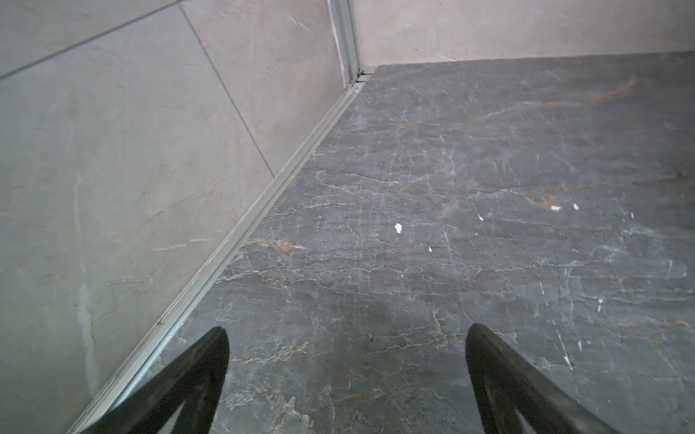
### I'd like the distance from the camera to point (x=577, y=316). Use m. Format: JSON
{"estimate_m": 0.155}

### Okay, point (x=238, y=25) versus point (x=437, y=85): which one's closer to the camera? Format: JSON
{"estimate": "point (x=238, y=25)"}

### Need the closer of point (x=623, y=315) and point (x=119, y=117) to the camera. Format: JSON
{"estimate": "point (x=623, y=315)"}

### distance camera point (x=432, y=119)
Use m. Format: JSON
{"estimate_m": 0.322}

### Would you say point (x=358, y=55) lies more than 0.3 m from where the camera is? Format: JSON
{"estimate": true}

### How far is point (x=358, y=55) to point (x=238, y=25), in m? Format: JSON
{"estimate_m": 0.267}

